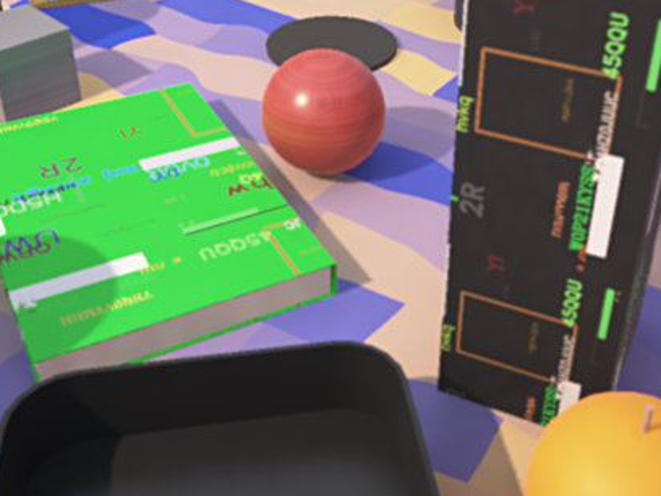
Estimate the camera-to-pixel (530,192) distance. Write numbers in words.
thirty-one centimetres
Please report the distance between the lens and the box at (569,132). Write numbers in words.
twenty-nine centimetres
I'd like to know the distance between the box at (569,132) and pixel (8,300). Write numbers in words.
twenty-seven centimetres
